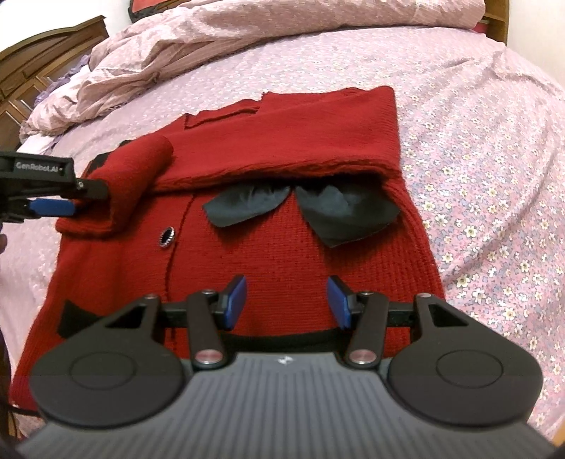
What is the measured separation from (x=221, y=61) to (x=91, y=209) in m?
0.53

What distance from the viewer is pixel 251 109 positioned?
345 millimetres

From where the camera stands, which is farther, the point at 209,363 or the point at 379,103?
the point at 379,103

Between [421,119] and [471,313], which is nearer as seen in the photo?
[471,313]

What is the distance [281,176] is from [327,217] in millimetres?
59

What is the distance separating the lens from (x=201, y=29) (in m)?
0.54

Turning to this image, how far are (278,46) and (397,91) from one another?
39.8cm

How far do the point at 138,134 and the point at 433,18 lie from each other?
0.82 metres

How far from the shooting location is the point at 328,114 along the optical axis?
0.28 m

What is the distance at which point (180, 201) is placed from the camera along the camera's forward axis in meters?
0.26

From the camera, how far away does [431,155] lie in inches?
8.99

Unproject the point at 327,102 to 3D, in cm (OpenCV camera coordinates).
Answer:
(4.9, -13.3, 28.4)

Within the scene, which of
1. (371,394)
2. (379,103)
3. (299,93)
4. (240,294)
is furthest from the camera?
(299,93)

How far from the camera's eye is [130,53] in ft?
1.92

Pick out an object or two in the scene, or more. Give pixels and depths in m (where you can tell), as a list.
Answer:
- dark wooden headboard (39, 60)
- red knitted cardigan (268, 254): 0.200 m
- black bow (335, 213): 0.199 m

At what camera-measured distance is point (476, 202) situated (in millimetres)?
185

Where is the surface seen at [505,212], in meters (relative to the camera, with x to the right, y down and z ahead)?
(0.193, -0.004, 0.171)

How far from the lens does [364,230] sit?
6.93 inches
